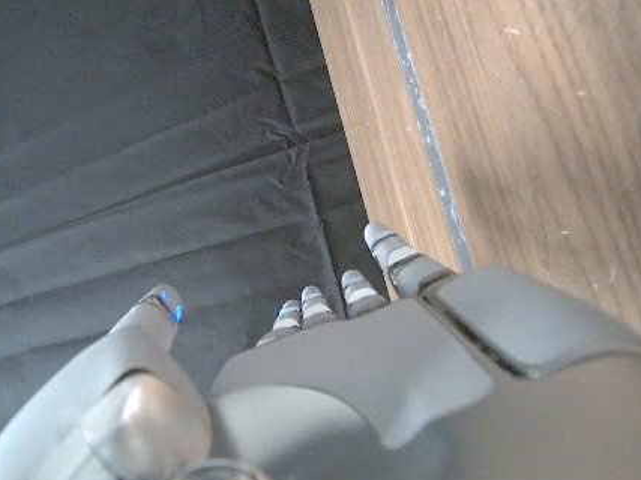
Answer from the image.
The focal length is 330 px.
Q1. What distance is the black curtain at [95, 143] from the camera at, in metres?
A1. 0.511

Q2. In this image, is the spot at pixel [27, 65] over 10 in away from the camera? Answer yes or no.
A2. Yes

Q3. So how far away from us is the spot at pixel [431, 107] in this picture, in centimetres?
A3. 24.4

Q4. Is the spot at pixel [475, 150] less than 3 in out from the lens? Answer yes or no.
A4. No

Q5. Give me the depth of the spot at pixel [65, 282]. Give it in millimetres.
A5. 481

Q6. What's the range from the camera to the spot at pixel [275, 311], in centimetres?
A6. 48.8

